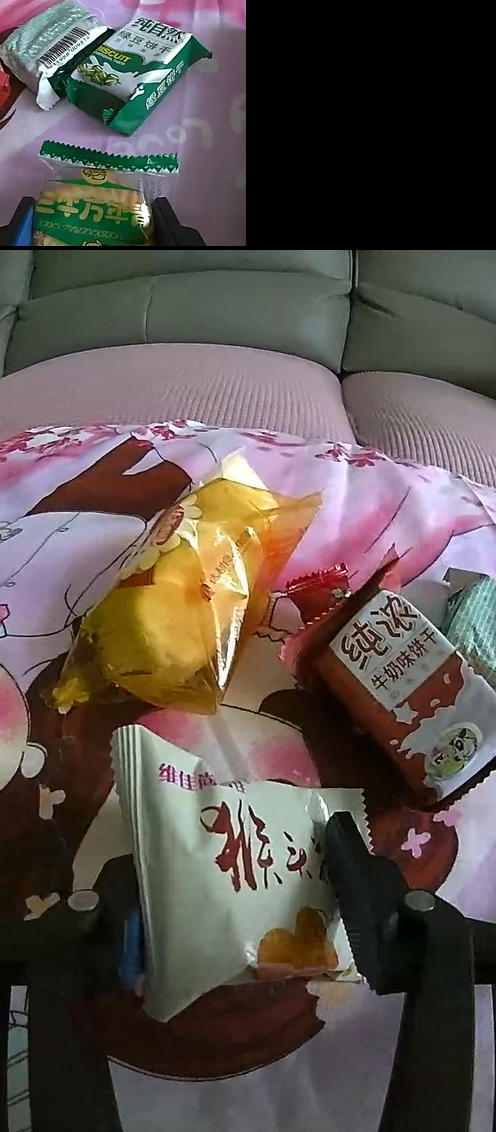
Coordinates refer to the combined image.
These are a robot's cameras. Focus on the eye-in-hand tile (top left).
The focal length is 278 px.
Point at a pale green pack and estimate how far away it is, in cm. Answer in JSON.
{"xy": [55, 47], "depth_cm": 15.6}
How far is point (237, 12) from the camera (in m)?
0.184
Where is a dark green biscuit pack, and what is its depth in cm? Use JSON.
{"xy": [136, 79], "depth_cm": 13.3}
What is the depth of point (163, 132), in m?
0.144
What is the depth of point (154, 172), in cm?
11.8
